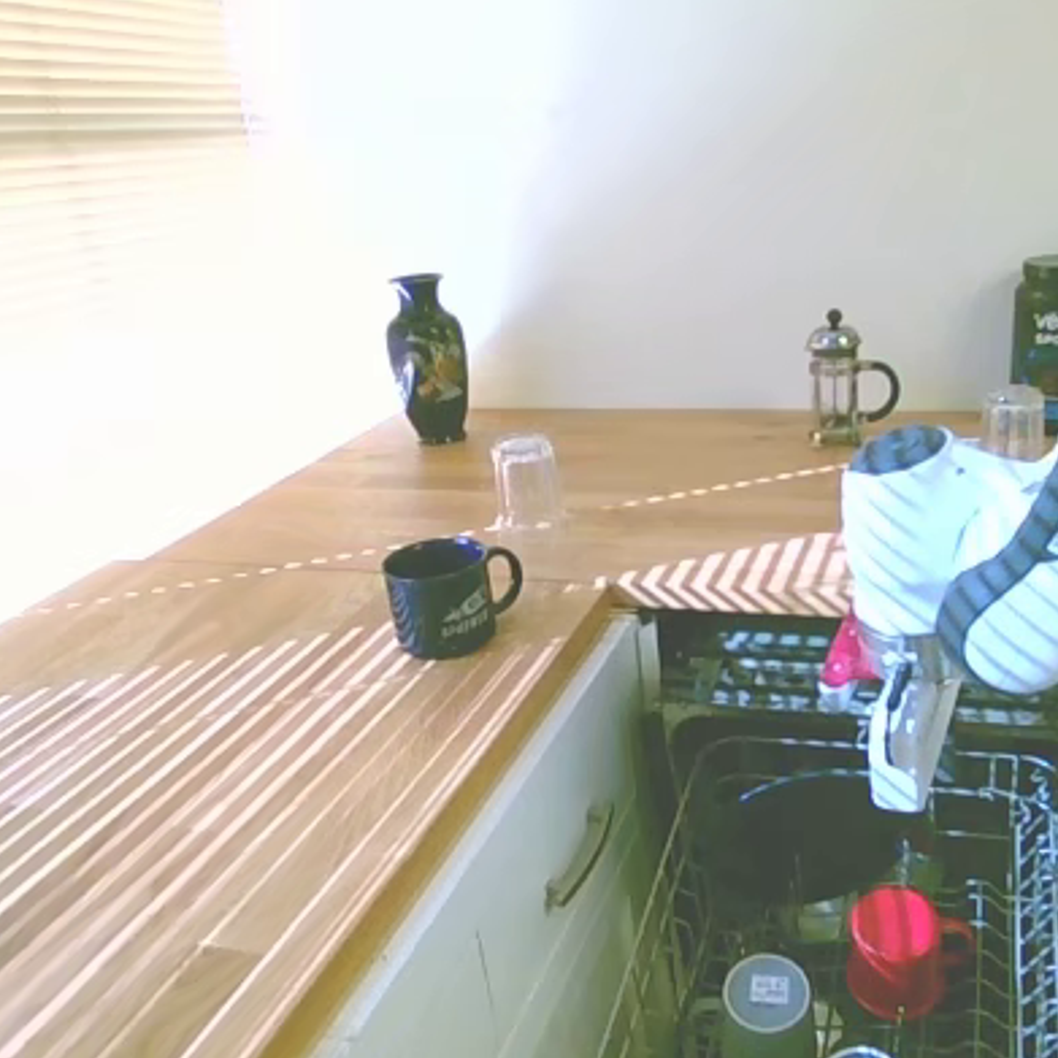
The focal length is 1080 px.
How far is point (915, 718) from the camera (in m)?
0.761
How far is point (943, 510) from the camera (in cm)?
72.0
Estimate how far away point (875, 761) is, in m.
0.769
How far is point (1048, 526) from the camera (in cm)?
60.8
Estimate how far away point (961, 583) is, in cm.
65.3
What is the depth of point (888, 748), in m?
0.749
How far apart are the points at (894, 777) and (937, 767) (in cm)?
18.2
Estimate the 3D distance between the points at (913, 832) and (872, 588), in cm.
22.5
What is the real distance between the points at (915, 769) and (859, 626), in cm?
11.0
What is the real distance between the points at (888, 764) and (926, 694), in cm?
6.0
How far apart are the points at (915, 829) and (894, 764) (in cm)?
11.8
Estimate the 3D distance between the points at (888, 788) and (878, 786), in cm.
0.8
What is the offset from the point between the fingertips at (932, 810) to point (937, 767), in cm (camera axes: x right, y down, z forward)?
1.1, -3.1, 2.5
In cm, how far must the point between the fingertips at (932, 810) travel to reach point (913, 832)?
5.9
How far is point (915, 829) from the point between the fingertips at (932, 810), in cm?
6.2
